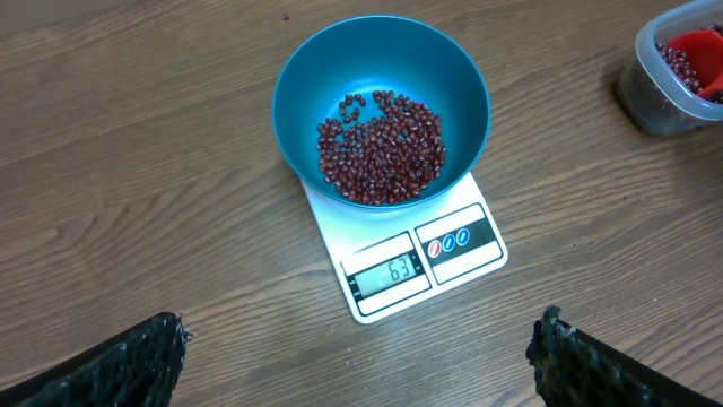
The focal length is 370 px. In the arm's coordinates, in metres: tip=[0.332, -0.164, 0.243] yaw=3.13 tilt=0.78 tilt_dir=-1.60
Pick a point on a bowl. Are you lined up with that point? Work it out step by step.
Bowl: pixel (305, 102)
Where the gripper would land, going straight down: (358, 328)
Gap right in the image: about -0.048 m
Gap up in the image: about 0.188 m
Image right, in the arm's axes = (cos(yaw), sin(yaw)) = (cos(3.13), sin(3.13)) = (-1.000, 0.012)
Image up, in the arm's axes = (-sin(yaw), cos(yaw)) = (-0.012, -1.000)
Move = gap right * image right + gap up * image up = -0.048 * (-1.000, 0.012) + 0.188 * (-0.012, -1.000) = (0.046, -0.189) m
New position = tip + move = (0.332, -0.164) + (0.046, -0.189) = (0.378, -0.353) m
Distance to move = sqrt(0.046^2 + (-0.189)^2) = 0.195 m
Lined up (within 0.02 m)? 0.195 >= 0.02, so no
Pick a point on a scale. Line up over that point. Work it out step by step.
Scale: pixel (453, 266)
Where the gripper would land, going straight down: (358, 328)
Gap right in the image: about 0.085 m
Gap up in the image: about 0.054 m
Image right, in the arm's axes = (cos(yaw), sin(yaw)) = (cos(3.13), sin(3.13)) = (-1.000, 0.012)
Image up, in the arm's axes = (-sin(yaw), cos(yaw)) = (-0.012, -1.000)
Move = gap right * image right + gap up * image up = 0.085 * (-1.000, 0.012) + 0.054 * (-0.012, -1.000) = (-0.086, -0.053) m
New position = tip + move = (0.332, -0.164) + (-0.086, -0.053) = (0.246, -0.217) m
Distance to move = sqrt((-0.086)^2 + (-0.053)^2) = 0.101 m
Lined up to begin with (within 0.02 m)? 0.101 >= 0.02, so no
